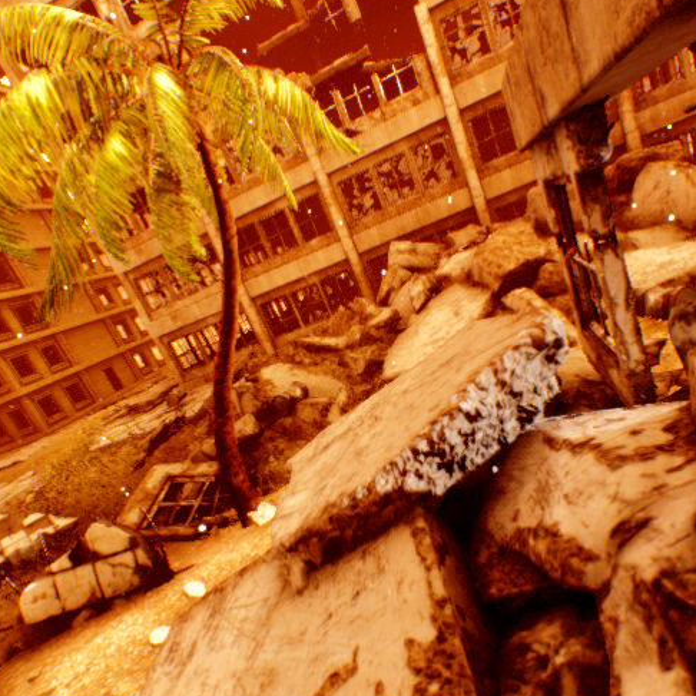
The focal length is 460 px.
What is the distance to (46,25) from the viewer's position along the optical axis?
6.69 m

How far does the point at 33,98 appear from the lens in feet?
20.6

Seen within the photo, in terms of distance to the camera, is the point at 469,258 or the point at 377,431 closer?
the point at 377,431

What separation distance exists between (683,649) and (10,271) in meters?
41.7

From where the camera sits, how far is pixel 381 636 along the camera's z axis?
2.48 metres

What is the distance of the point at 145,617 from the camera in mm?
5456

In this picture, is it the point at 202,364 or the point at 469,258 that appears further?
the point at 202,364

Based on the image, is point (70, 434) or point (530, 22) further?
point (70, 434)

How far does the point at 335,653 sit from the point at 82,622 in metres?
5.37

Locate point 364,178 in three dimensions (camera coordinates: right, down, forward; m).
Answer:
(0.93, -8.48, 24.23)

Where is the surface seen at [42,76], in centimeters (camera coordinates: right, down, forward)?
(-384, -338, 642)

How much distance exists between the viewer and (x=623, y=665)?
5.82 ft

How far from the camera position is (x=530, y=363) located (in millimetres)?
3332

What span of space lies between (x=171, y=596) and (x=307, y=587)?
359 centimetres

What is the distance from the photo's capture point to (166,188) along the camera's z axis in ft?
27.4

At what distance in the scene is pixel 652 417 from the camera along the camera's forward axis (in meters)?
2.57

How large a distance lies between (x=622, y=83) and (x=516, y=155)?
15.1 m

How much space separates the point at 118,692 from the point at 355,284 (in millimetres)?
15736

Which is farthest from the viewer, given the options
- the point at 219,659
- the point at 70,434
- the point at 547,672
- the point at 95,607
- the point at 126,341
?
the point at 126,341

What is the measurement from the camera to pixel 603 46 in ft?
5.89

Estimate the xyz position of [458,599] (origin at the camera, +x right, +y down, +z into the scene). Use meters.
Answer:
(0.65, 1.46, 2.50)

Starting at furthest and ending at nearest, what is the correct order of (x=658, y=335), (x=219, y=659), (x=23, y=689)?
(x=658, y=335) > (x=23, y=689) > (x=219, y=659)

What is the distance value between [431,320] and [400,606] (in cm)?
998
